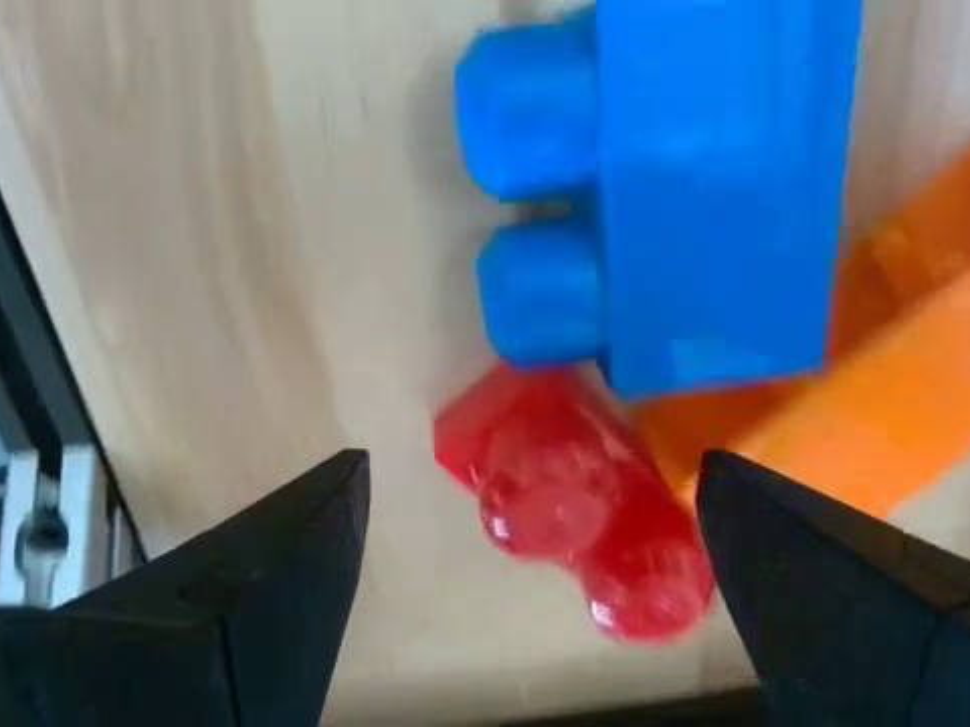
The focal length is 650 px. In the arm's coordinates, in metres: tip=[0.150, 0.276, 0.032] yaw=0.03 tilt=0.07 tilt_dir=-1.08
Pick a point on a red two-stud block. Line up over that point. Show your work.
Red two-stud block: at (580, 511)
Where the gripper would land: (530, 441)
Error right in the picture ≈ 0.010 m
Error up in the picture ≈ -0.012 m
Picture right, in the arm's axes = (cos(yaw), sin(yaw)) = (cos(0.03), sin(0.03)) = (1.000, 0.030)
Picture up, in the arm's axes = (-sin(yaw), cos(yaw)) = (-0.030, 1.000)
Move = error right · picture right + error up · picture up = 0.010 · (1.000, 0.030) + (-0.012) · (-0.030, 1.000) = (0.010, -0.012) m
Target = tip + move = (0.150, 0.276) + (0.010, -0.012) = (0.160, 0.264) m
Length of the move = √(0.010² + (-0.012)²) = 0.016 m
Lined up to begin with (within 0.02 m)? 0.016 < 0.02, so yes
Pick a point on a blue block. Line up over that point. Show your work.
Blue block: at (653, 110)
Where the gripper would land: (530, 441)
Error right in the picture ≈ 0.017 m
Error up in the picture ≈ 0.057 m
Picture right, in the arm's axes = (cos(yaw), sin(yaw)) = (cos(0.03), sin(0.03)) = (1.000, 0.030)
Picture up, in the arm's axes = (-sin(yaw), cos(yaw)) = (-0.030, 1.000)
Move = error right · picture right + error up · picture up = 0.017 · (1.000, 0.030) + 0.057 · (-0.030, 1.000) = (0.015, 0.058) m
Target = tip + move = (0.150, 0.276) + (0.015, 0.058) = (0.165, 0.334) m
Length of the move = √(0.015² + 0.058²) = 0.060 m
Lined up to begin with (within 0.02 m)? 0.060 ≥ 0.02, so no
